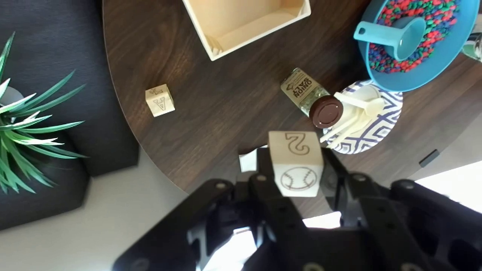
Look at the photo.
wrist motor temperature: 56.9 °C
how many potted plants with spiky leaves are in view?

one

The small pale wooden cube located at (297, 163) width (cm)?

2.9 centimeters.

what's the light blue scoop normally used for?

It's for scooping up and transferring loose material like grains or pellets.

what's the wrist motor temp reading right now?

56.9 °C

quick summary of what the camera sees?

A black gripper holds a pale block with a 2 and a ball drawn on it above a dark round wooden table with another block, a jar, a patterned plate, an open box and a blue bowl of colourful bits, with a spiky green plant off to the left.

